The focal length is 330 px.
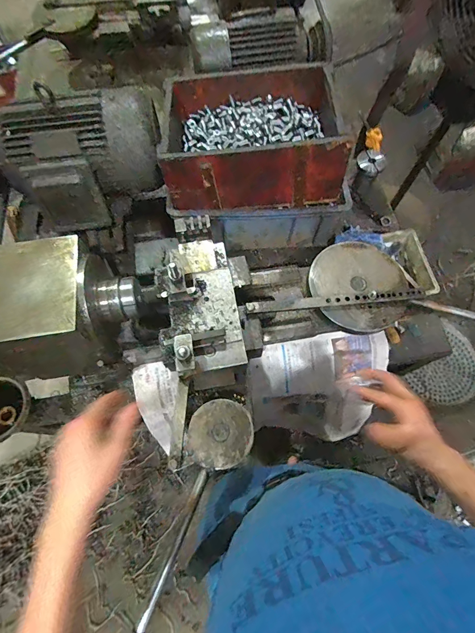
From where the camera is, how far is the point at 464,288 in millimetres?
1566

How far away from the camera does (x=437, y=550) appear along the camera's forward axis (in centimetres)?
22.9

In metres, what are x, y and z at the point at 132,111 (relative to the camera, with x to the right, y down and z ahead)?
(-0.199, -0.387, 0.617)

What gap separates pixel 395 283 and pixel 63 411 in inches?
28.84

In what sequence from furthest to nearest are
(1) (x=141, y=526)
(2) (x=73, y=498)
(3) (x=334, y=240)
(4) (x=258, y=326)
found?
1. (1) (x=141, y=526)
2. (3) (x=334, y=240)
3. (4) (x=258, y=326)
4. (2) (x=73, y=498)

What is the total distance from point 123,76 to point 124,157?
0.747 meters

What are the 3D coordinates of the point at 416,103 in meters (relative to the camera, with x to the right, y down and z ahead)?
(1.096, -1.304, 2.000)

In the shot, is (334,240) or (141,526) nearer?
(334,240)

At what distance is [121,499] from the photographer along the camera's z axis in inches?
48.62

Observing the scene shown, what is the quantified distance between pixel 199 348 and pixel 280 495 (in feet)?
0.783

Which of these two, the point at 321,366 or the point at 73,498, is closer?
the point at 73,498

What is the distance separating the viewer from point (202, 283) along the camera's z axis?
0.567m

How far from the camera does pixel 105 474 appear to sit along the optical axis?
33.2 cm

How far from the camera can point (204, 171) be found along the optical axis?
60.4cm

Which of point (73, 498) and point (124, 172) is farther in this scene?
point (124, 172)

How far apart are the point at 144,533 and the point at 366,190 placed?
1.368 metres

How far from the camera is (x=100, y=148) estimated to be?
2.013 ft

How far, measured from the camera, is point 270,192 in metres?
0.684

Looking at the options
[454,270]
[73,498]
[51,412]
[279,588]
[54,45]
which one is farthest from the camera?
[454,270]

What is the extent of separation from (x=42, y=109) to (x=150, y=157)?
0.202 meters

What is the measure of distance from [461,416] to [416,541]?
1.411 meters

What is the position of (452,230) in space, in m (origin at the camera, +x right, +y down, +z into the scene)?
(1.191, -0.474, 1.813)

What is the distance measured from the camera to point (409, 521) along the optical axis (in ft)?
0.891
